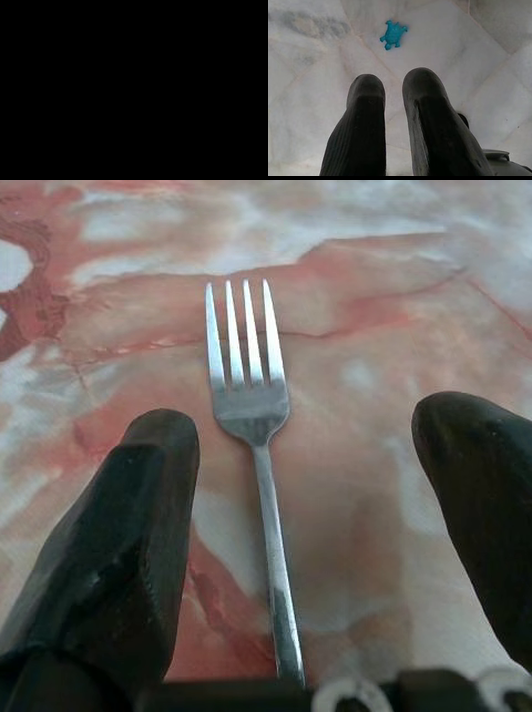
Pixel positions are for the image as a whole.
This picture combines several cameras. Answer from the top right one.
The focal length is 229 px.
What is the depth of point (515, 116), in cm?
64.2
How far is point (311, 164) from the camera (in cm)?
76.4
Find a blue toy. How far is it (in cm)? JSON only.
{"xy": [393, 34], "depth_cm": 71.8}
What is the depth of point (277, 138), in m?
0.799
